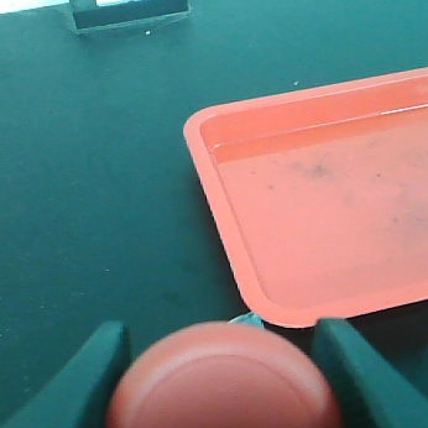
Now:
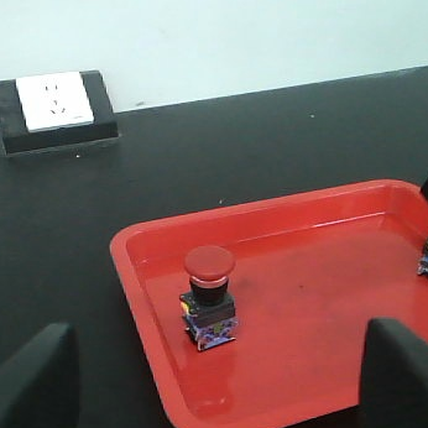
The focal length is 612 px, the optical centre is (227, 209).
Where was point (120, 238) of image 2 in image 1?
[194, 121]
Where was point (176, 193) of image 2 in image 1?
[249, 73]
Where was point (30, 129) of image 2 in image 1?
[99, 2]
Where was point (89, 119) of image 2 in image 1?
out of view
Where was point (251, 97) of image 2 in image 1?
out of view
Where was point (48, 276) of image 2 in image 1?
[124, 158]
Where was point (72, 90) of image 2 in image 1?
out of view
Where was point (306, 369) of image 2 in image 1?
[381, 259]
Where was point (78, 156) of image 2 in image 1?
[148, 32]
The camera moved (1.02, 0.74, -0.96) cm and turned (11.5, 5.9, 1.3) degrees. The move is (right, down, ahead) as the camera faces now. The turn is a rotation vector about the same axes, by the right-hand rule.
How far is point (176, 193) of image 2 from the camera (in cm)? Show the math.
Match in image 1: (249, 73)
Lens distortion: small
With the camera's turn undone = (249, 73) rotated by (-11.5, -5.9, -1.3) degrees = (184, 198)
Shift in x = 184 − 176 = 8 px, too small to triangulate
Depth ≈ 71.1 cm
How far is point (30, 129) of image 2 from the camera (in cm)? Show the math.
Match in image 1: (99, 2)
Lens distortion: small
With the camera's turn undone = (99, 2) rotated by (-11.5, -5.9, -1.3) degrees = (36, 132)
Shift in x = 36 − 30 = 6 px, too small to triangulate
Depth ≈ 79.6 cm
